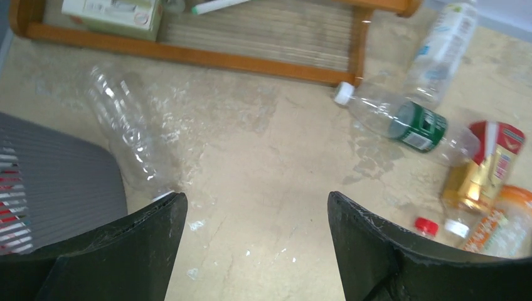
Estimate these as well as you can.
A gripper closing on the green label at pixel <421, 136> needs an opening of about 0.072 m.
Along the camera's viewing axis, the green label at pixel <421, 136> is 0.388 m out.
